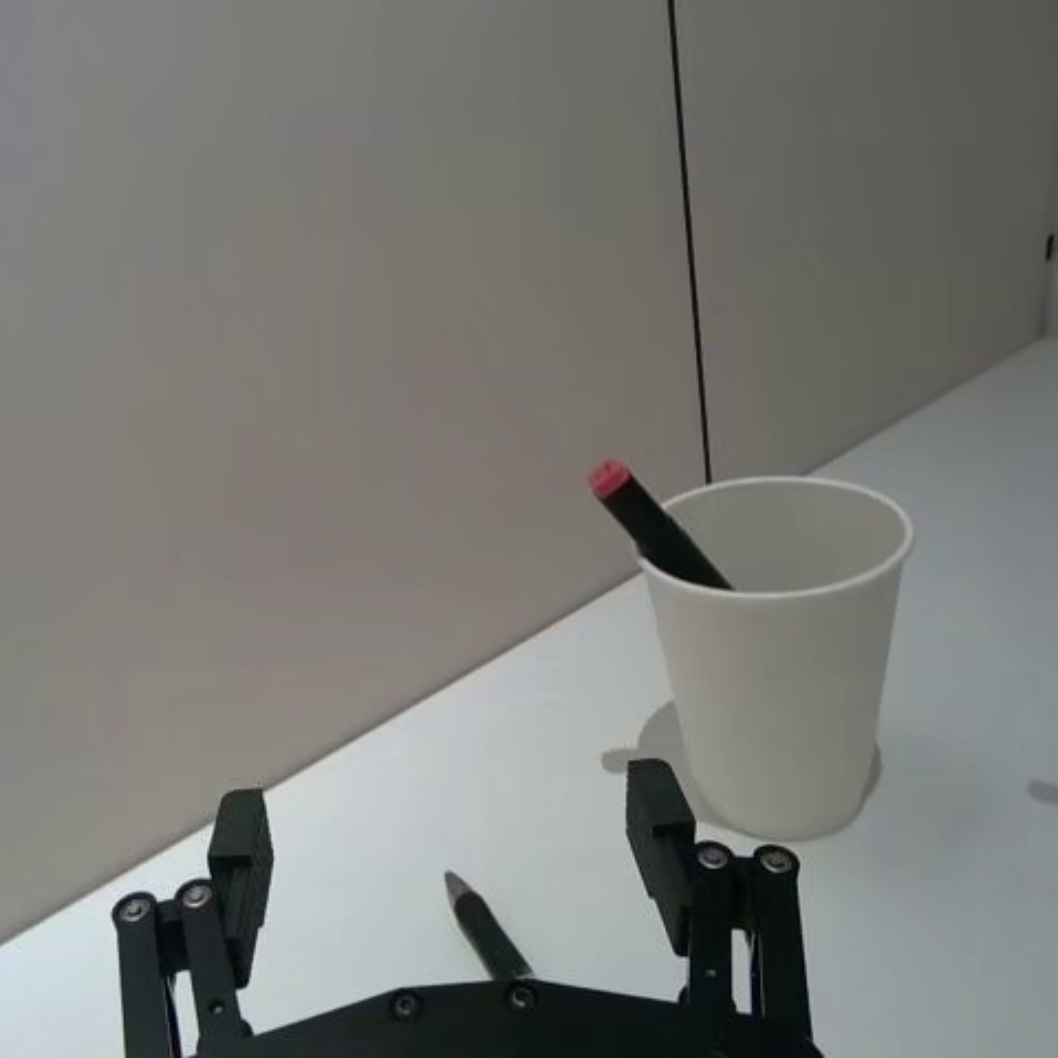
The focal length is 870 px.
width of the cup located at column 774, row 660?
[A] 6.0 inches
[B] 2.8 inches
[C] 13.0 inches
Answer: B
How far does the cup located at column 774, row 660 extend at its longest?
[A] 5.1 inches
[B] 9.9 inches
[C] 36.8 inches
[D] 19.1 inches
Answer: A
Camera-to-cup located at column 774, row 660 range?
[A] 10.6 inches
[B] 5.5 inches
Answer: A
